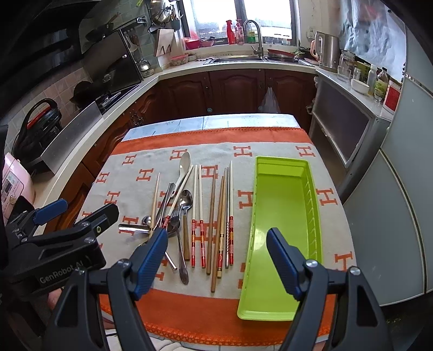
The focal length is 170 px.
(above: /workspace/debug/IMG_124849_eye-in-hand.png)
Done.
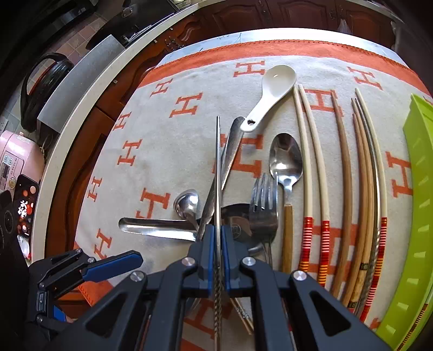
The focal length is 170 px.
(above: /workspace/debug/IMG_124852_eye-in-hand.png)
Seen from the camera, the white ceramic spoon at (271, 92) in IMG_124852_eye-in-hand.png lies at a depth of 6.1 inches.
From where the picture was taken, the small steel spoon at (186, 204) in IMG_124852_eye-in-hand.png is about 5.8 inches away.
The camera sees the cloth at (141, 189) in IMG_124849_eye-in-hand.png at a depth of 15.1 inches.
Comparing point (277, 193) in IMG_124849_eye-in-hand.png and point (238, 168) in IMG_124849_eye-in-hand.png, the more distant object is point (238, 168) in IMG_124849_eye-in-hand.png.
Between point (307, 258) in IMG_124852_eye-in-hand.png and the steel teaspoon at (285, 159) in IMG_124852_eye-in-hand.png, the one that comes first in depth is point (307, 258) in IMG_124852_eye-in-hand.png.
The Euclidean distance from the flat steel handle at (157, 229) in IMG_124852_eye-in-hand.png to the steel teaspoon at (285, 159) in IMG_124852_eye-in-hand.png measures 4.6 inches.
